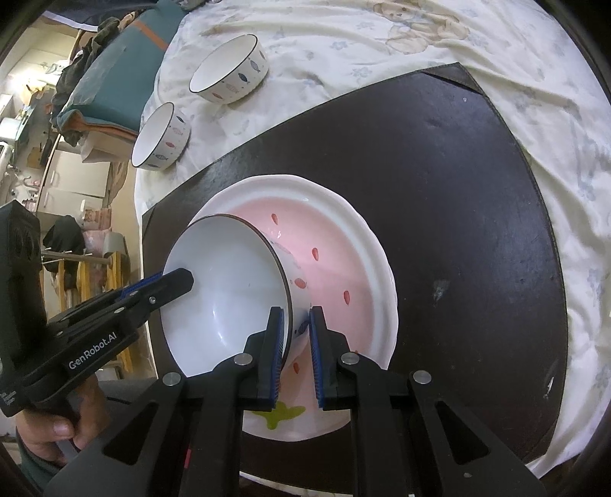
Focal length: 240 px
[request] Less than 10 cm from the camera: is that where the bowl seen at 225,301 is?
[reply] no
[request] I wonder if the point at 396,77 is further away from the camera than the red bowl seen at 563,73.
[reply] I can't tell, because I don't see any red bowl.
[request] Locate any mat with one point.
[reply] 458,190
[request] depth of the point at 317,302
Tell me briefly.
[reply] The distance between the lens and the point at 317,302 is 16.4 cm.
